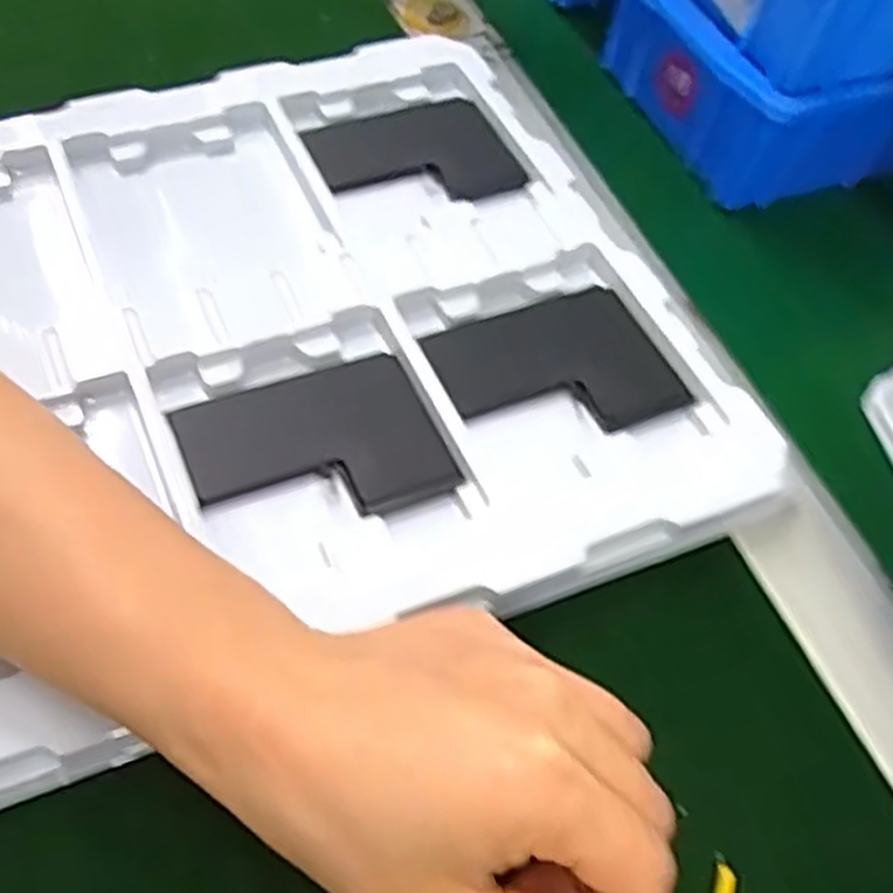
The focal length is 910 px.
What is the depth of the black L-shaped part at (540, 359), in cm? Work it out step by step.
Endpoints: (421, 341), (692, 402)
Physical size ≈ 10.7 cm
Size in the image = √((692 − 421)² + (402 − 341)²) = 278 px
Depth = focal length × physical size ÷ size in the image = 910 × 10.7 ÷ 278 = 35.0 cm
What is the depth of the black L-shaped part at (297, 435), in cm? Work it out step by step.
Endpoints: (193, 487), (434, 423)
Physical size ≈ 8.9 cm
Size in the image = √((434 − 193)² + (487 − 423)²) = 249 px
Depth = focal length × physical size ÷ size in the image = 910 × 8.9 ÷ 249 = 32.5 cm
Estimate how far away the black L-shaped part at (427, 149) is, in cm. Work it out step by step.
Endpoints: (322, 177), (503, 141)
Physical size ≈ 8.4 cm
Size in the image = √((503 − 322)² + (177 − 141)²) = 185 px
Depth = focal length × physical size ÷ size in the image = 910 × 8.4 ÷ 185 = 41.3 cm
